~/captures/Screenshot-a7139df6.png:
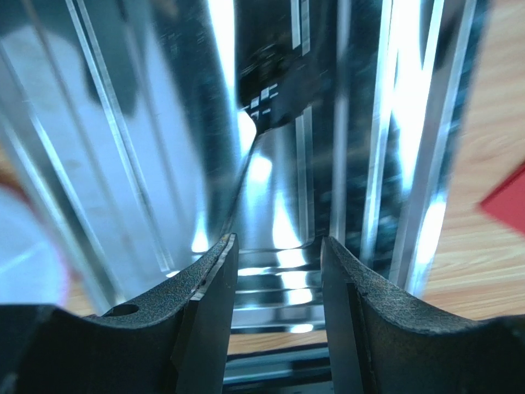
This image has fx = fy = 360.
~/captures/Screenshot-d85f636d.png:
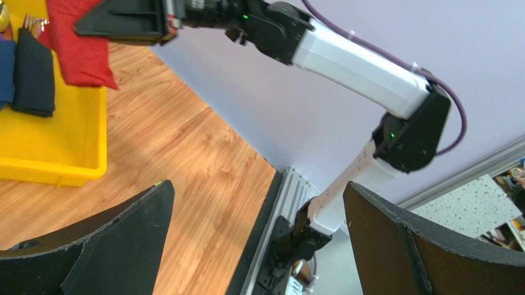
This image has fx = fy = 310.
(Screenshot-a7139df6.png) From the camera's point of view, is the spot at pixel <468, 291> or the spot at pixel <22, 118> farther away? spot at pixel <468, 291>
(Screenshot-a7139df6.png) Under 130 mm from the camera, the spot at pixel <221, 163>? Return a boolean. False
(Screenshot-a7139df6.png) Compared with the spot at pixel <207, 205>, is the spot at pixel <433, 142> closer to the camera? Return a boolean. True
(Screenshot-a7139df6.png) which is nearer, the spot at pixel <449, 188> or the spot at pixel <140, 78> spot at pixel <140, 78>
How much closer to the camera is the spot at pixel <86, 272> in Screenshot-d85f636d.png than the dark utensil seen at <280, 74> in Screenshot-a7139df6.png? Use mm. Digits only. 117
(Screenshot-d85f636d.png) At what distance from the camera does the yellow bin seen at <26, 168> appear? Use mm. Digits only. 375
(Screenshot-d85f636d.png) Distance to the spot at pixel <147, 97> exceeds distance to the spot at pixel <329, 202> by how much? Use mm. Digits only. 142
